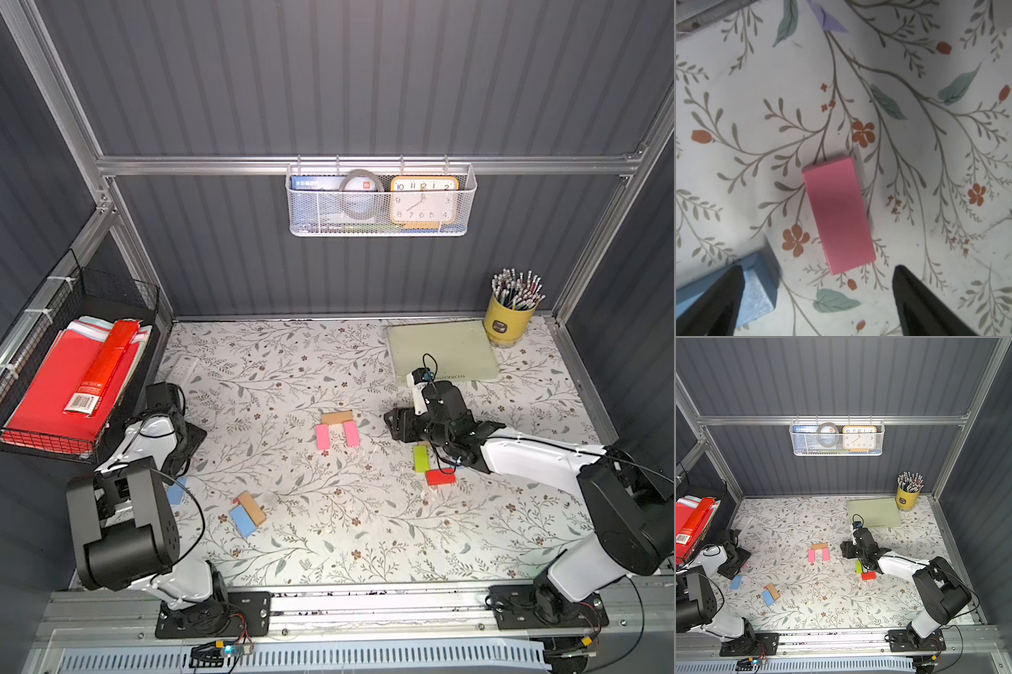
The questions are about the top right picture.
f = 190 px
[INFO] claw alignment to the lone pink block at x=838, y=215: right: 12 mm / up: 18 mm
[INFO] the blue block at x=758, y=287 left-right relation to gripper: left
[INFO] gripper-frame up/down to the blue block at x=758, y=287: down: 15 mm
[INFO] forward gap from the jaw tips along the tool axis to the lone pink block at x=838, y=215: 20 mm
